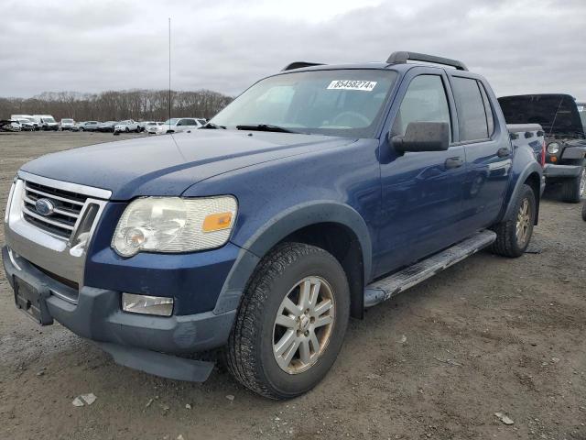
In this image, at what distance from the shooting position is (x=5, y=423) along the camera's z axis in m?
2.41

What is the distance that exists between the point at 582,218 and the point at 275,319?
679 cm

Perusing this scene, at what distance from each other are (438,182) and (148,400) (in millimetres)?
2299

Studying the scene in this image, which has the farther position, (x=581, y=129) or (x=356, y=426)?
(x=581, y=129)

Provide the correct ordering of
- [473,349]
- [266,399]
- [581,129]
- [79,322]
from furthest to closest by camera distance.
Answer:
[581,129] → [473,349] → [266,399] → [79,322]

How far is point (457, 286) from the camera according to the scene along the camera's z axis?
4.42 m

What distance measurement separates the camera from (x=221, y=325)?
2146 mm

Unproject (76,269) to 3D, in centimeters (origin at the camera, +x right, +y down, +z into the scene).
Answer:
(-95, 21, 216)

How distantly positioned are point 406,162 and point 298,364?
141 cm

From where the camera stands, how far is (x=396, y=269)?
338cm

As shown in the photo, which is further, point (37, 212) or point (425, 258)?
point (425, 258)

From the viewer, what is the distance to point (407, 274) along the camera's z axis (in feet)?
11.2

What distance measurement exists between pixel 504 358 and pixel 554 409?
545 millimetres

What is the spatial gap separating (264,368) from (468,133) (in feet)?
8.82

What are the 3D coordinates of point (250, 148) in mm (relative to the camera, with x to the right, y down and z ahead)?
(-230, -383, 2668)

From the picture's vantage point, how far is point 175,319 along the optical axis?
6.79 feet

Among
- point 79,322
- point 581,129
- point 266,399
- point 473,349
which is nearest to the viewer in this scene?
point 79,322

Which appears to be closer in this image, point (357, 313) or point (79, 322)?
point (79, 322)

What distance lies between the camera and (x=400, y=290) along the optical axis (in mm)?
3168

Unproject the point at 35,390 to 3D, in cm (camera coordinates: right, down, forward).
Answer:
(-141, 93, 270)

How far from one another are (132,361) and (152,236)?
22.8 inches

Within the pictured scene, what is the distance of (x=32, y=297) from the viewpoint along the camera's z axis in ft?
7.94

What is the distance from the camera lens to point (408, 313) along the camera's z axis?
3.77 meters
